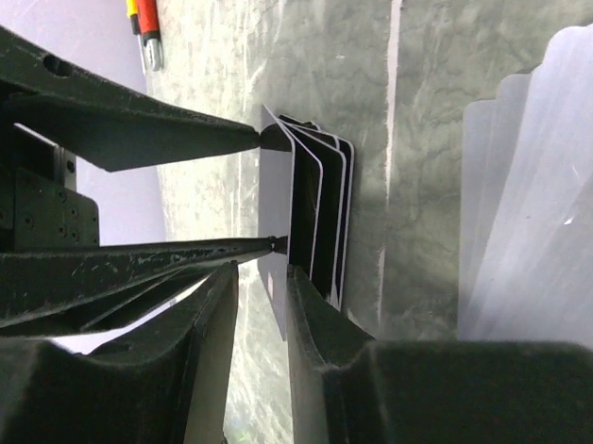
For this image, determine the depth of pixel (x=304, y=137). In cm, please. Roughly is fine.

14

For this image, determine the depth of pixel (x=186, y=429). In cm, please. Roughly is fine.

7

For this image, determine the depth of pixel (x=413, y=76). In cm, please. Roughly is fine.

10

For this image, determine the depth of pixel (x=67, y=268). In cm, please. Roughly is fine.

12

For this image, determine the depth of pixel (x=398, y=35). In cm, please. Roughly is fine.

10

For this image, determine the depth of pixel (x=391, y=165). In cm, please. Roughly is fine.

11

